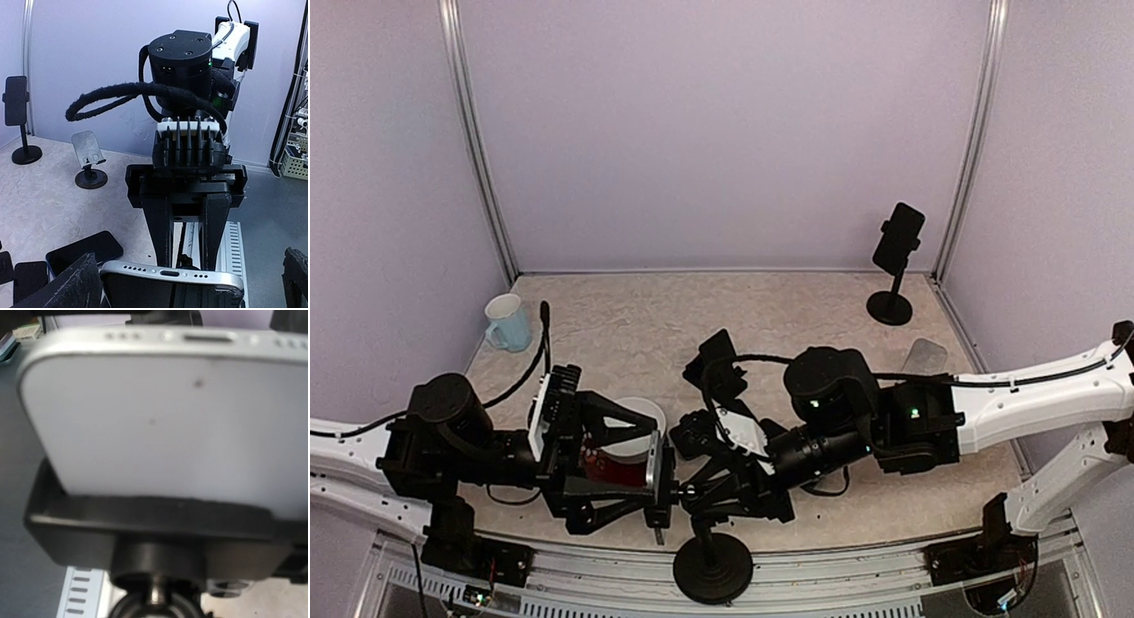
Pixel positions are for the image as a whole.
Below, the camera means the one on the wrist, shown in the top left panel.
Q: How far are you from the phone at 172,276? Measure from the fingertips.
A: Roughly 1.0cm.
